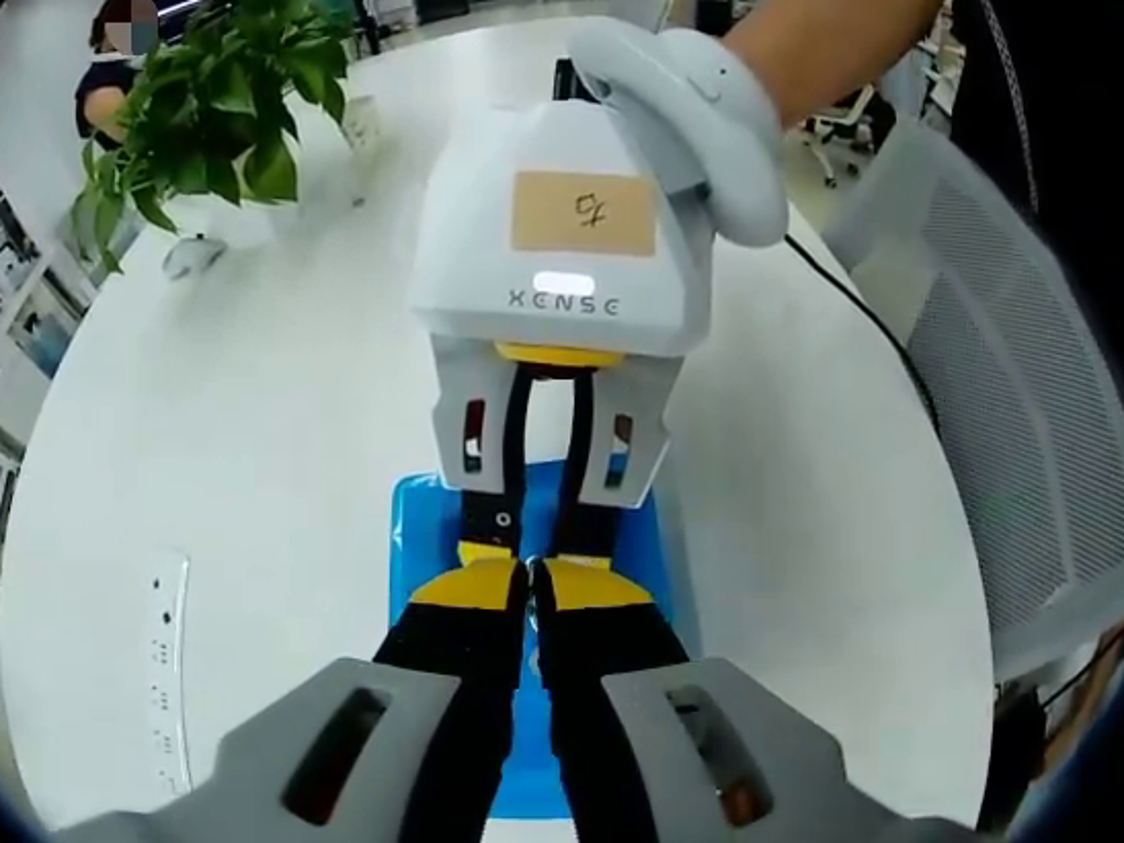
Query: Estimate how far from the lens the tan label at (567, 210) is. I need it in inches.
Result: 3.0 inches.
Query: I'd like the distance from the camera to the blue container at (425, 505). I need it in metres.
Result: 0.207 metres.
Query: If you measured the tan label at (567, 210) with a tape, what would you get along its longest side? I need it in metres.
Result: 0.026 metres.
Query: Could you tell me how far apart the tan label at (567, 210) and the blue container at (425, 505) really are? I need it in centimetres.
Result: 17.5 centimetres.
